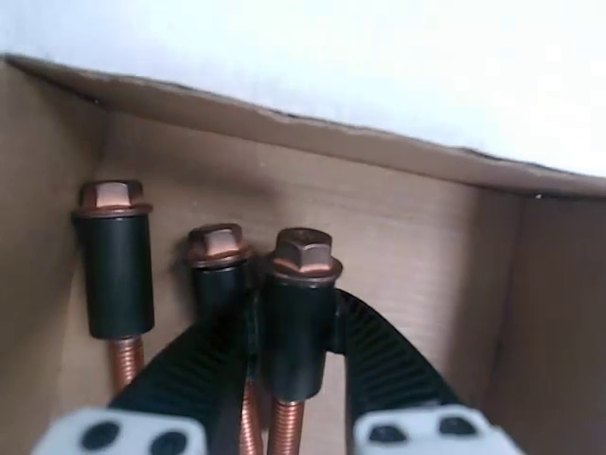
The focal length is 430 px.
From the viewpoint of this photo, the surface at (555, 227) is 5 inches away.
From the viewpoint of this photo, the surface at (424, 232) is 5 inches away.
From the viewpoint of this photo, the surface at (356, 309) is 5 inches away.
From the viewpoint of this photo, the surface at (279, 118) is 3 inches away.
